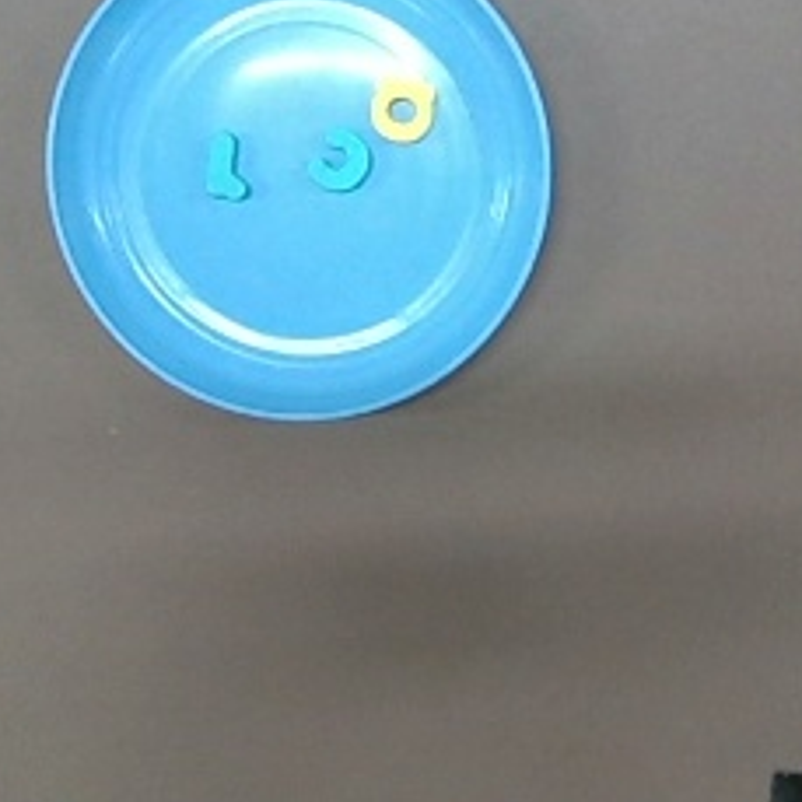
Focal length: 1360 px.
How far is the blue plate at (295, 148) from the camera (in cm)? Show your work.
Physical size ≈ 19.7 cm
Opposite edges: (47, 166), (548, 166)
Size in pixels = 548 - 47 = 501 px
Depth = focal length · physical size / size in pixels = 1360 · 19.7 / 501 = 53.5 cm
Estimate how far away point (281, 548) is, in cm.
57.5
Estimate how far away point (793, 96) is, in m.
0.542
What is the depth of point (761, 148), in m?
0.545
